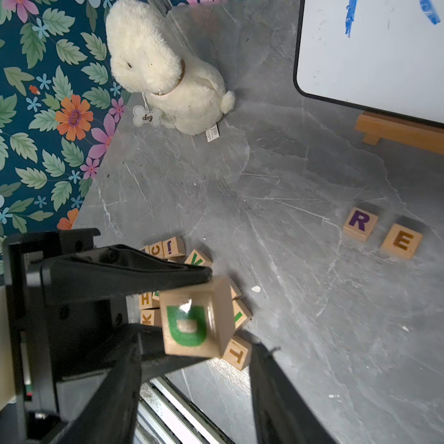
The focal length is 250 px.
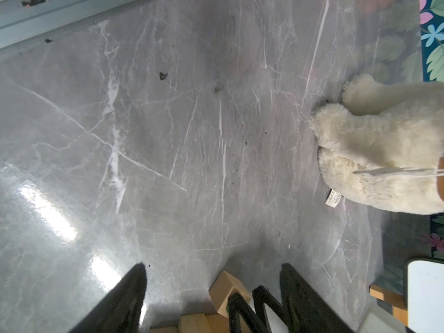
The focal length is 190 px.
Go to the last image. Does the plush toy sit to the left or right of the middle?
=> Right
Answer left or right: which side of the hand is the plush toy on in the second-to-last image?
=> Left
